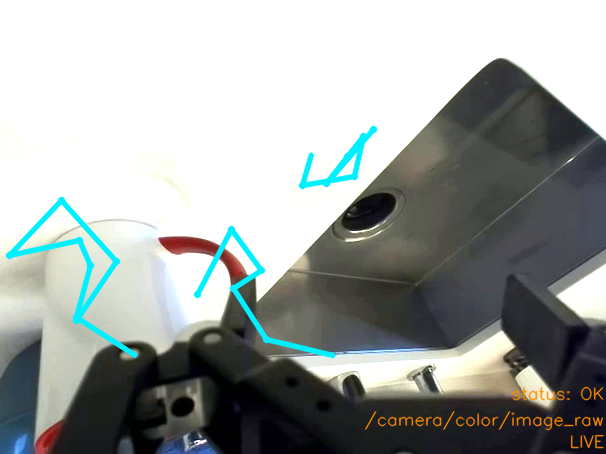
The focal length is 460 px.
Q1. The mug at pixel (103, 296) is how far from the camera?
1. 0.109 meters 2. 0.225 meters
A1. 2.

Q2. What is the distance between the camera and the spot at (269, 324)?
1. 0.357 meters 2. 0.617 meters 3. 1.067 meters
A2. 2.

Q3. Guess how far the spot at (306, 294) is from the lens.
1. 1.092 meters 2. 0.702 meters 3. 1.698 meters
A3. 2.

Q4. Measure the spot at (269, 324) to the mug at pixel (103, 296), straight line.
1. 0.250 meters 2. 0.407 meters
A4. 2.

